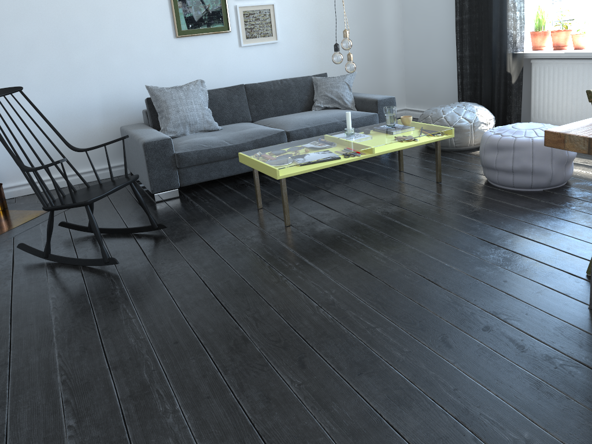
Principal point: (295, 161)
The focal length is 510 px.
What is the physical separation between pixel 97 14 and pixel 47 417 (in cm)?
366

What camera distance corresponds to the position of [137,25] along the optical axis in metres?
4.69

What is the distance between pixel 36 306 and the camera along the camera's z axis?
2477 mm

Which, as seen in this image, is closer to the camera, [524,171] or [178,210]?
[524,171]

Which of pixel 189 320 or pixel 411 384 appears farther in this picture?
pixel 189 320

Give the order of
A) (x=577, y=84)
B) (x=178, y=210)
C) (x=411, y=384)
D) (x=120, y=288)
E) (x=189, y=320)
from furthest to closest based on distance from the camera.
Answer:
1. (x=577, y=84)
2. (x=178, y=210)
3. (x=120, y=288)
4. (x=189, y=320)
5. (x=411, y=384)

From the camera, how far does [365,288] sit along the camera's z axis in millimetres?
2332

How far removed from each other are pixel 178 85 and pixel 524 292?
3360 millimetres

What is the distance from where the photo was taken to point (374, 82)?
239 inches

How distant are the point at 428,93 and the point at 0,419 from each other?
5.19 metres

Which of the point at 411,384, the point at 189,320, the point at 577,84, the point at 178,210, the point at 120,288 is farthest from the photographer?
the point at 577,84

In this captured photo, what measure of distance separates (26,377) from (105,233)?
147 centimetres

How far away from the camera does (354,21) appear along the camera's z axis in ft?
19.0

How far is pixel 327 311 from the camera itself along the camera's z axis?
217cm

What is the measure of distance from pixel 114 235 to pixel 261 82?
89.3 inches

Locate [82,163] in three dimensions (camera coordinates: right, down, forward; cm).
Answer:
(-196, 2, 468)

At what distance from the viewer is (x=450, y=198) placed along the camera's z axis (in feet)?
11.1

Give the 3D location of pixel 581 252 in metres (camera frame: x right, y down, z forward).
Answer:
(1.39, 0.44, 2.47)

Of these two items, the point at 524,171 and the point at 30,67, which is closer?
the point at 524,171

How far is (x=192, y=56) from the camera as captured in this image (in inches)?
196

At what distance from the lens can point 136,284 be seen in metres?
2.59

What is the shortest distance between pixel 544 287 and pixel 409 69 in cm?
429

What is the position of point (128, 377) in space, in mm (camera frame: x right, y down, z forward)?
(-616, 794, 1872)
